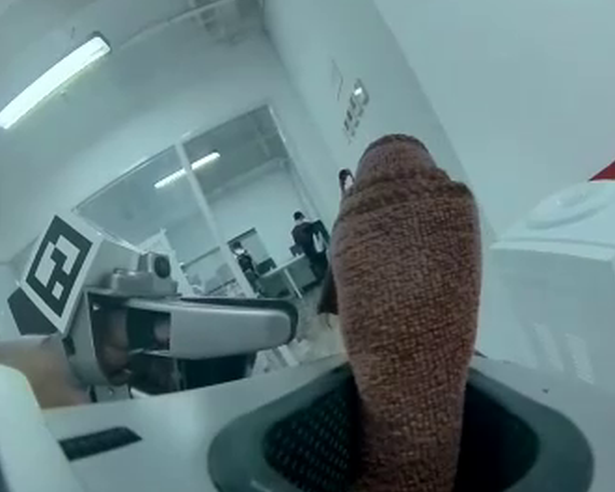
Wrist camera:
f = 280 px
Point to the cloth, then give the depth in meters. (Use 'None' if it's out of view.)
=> (403,353), 0.06 m
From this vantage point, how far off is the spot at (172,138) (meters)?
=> It's 2.54 m away.
